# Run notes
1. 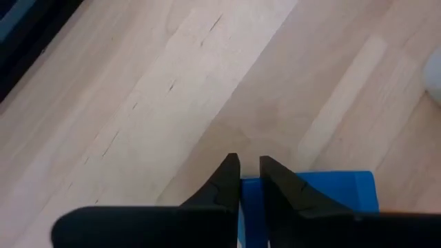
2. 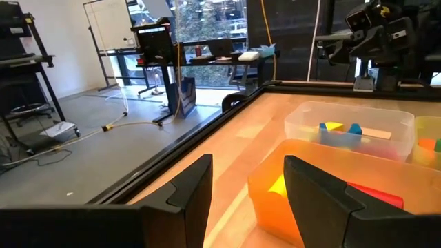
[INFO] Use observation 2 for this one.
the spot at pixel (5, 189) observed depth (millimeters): 1906
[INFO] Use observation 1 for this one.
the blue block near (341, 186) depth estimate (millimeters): 96
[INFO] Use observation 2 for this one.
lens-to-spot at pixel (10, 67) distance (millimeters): 2366
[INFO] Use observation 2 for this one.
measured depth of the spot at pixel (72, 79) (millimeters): 4257
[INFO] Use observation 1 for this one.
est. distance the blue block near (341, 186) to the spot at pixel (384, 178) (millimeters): 45
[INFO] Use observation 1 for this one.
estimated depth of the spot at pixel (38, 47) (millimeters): 114
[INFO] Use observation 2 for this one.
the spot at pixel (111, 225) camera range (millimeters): 36
